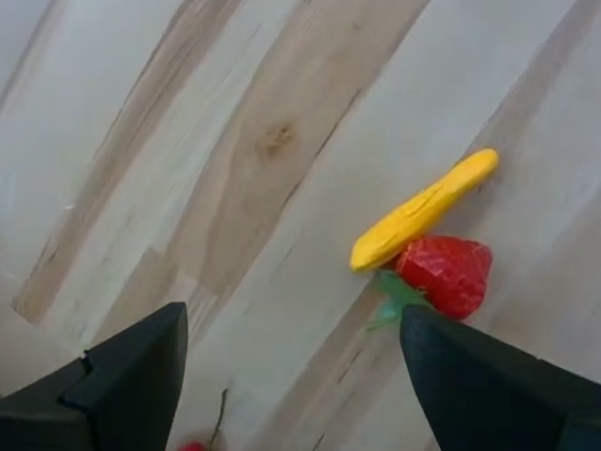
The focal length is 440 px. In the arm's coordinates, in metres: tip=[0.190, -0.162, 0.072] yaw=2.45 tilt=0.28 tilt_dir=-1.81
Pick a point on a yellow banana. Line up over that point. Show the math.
Yellow banana: pixel (423, 207)
Spot straight below the gripper: (303, 273)
Offset right in the picture ≈ 0.045 m
Offset up in the picture ≈ 0.028 m
Picture right, in the arm's axes = (cos(yaw), sin(yaw)) = (cos(2.45), sin(2.45)) = (-0.770, 0.638)
Picture up, in the arm's axes = (-sin(yaw), cos(yaw)) = (-0.638, -0.770)
Move = offset right × picture right + offset up × picture up = 0.045 × (-0.770, 0.638) + 0.028 × (-0.638, -0.770) = (-0.053, 0.007) m
New position = tip + move = (0.190, -0.162) + (-0.053, 0.007) = (0.137, -0.155) m
Distance to move = √((-0.053)² + 0.007²) = 0.053 m
Already lined up (within 0.02 m)? 0.053 ≥ 0.02, so no
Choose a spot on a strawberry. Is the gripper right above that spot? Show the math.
Strawberry: pixel (443, 273)
Spot straight below the gripper: (303, 273)
Offset right in the picture ≈ 0.049 m
Offset up in the picture ≈ 0.005 m
Picture right, in the arm's axes = (cos(yaw), sin(yaw)) = (cos(2.45), sin(2.45)) = (-0.770, 0.638)
Picture up, in the arm's axes = (-sin(yaw), cos(yaw)) = (-0.638, -0.770)
Move = offset right × picture right + offset up × picture up = 0.049 × (-0.770, 0.638) + 0.005 × (-0.638, -0.770) = (-0.041, 0.027) m
New position = tip + move = (0.190, -0.162) + (-0.041, 0.027) = (0.149, -0.135) m
Distance to move = √((-0.041)² + 0.027²) = 0.049 m
Lined up (within 0.02 m)? 0.049 ≥ 0.02, so no
